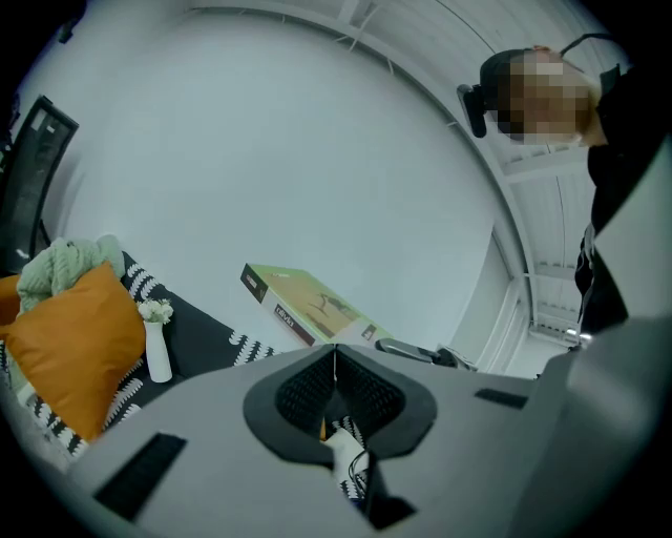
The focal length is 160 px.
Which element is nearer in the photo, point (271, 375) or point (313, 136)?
point (271, 375)

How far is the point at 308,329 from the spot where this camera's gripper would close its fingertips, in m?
0.082

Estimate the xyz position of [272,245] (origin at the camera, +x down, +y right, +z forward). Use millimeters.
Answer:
(-93, -258, 614)

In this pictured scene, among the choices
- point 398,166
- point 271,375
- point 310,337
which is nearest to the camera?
point 271,375

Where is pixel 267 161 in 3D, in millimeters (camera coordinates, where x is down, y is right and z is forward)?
(-454, -291, 566)

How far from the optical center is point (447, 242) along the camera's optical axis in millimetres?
911

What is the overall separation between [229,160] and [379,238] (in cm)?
76.7

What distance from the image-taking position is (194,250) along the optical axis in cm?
51.9

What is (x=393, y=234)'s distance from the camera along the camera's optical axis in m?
0.775

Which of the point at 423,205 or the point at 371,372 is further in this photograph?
the point at 423,205

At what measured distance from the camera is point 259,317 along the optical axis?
62.7cm

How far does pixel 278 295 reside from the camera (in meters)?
0.200

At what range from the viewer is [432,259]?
0.874 meters

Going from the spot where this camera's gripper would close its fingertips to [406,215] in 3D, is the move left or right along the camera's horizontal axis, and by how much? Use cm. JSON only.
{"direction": "right", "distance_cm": 37.6}

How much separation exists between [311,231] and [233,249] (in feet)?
1.074

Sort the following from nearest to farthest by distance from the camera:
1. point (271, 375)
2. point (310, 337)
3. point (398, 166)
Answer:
point (271, 375) < point (310, 337) < point (398, 166)

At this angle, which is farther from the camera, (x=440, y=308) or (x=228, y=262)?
(x=440, y=308)

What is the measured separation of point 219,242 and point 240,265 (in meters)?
0.128

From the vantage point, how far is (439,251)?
35.08 inches

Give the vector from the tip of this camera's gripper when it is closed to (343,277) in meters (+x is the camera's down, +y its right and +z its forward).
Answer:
(-0.010, 0.028, 0.606)

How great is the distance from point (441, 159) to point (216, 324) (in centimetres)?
163.1

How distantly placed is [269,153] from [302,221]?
0.337 metres

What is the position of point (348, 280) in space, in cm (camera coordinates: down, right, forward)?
(5.4, 5.6, 72.3)

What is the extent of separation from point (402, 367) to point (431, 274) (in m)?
0.975

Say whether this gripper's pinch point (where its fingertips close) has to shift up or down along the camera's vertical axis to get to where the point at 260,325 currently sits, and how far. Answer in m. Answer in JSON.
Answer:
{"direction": "down", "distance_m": 0.195}

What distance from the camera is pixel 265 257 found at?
610 mm

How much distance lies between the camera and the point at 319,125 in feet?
2.010
